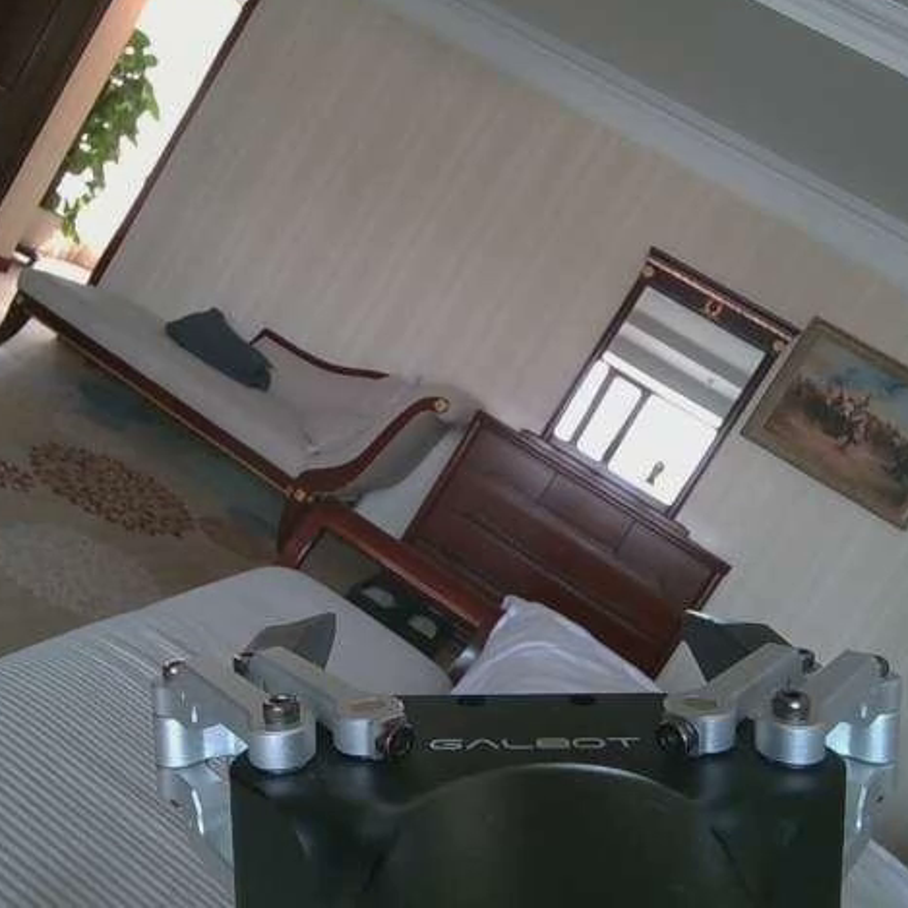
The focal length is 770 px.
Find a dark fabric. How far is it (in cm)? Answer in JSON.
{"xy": [202, 332], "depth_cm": 335.5}
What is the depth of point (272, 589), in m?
1.382
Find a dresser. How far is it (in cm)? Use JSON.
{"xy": [525, 521], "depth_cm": 300.6}
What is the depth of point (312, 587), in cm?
149.6
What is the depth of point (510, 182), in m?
3.491
